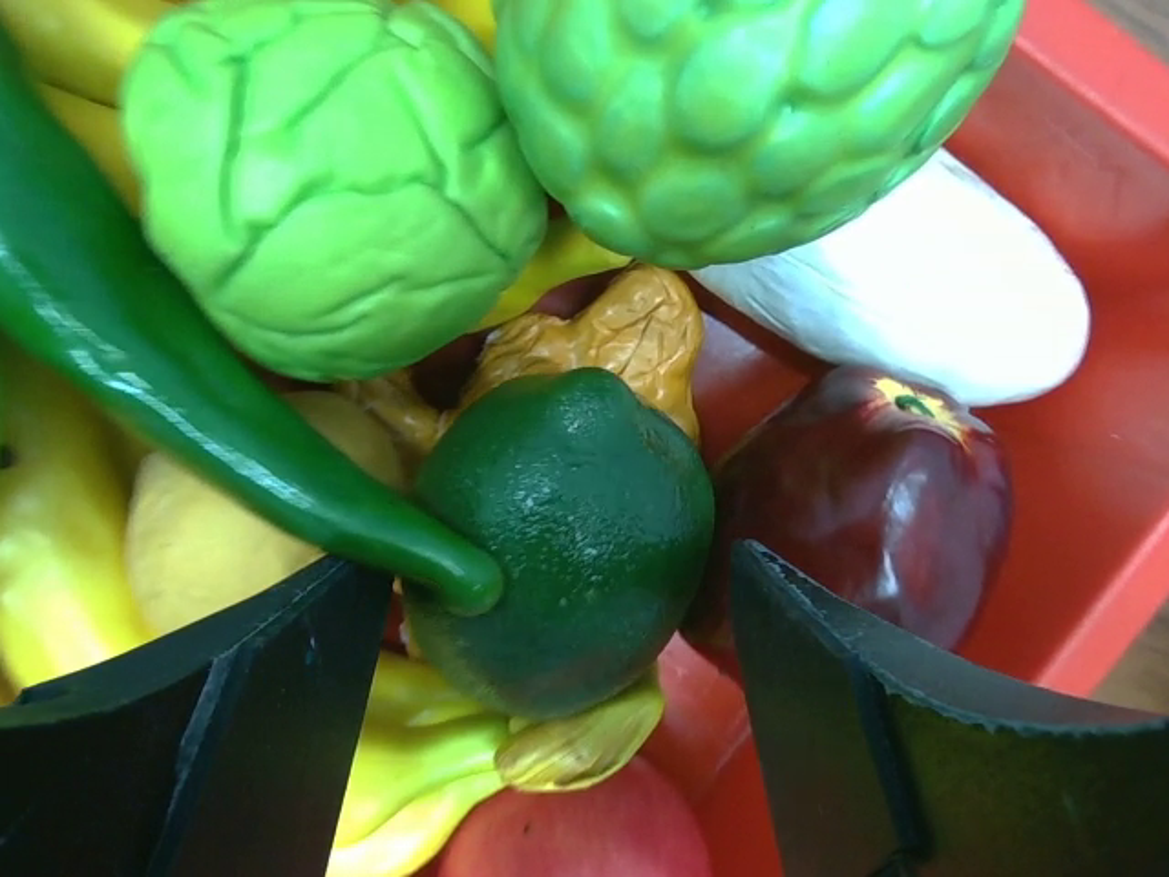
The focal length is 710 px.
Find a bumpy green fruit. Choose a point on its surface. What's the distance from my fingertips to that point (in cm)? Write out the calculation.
Where the fingertips would meet: at (556, 562), depth: about 14.8 cm
Bumpy green fruit: at (704, 132), depth: about 9.0 cm
Forward = object depth - fingertip depth = 9.0 - 14.8 = -5.8 cm
Right of the fingertips: about 2.2 cm
Down from the fingertips: about -6.4 cm
Total distance = sqrt(forward^2 + right^2 + down^2) = sqrt((-5.8)^2 + 2.2^2 + (-6.4)^2) = 8.9 cm
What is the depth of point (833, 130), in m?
0.090
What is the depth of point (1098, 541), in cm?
15.5
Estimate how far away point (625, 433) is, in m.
0.140
